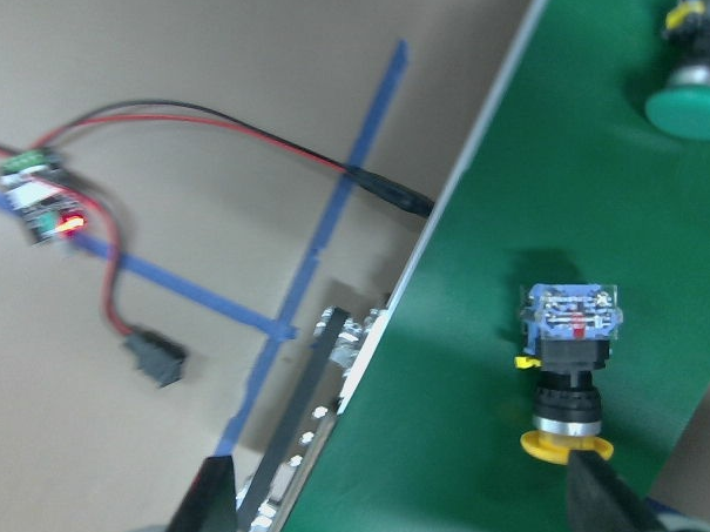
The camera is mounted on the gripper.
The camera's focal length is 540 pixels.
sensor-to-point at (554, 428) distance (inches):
9.6
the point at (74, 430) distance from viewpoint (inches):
13.4
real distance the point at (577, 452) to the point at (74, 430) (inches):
12.4
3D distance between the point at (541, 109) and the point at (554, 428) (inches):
5.7
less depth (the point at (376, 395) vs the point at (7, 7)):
point at (376, 395)
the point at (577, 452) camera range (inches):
5.5
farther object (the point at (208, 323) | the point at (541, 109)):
point at (208, 323)
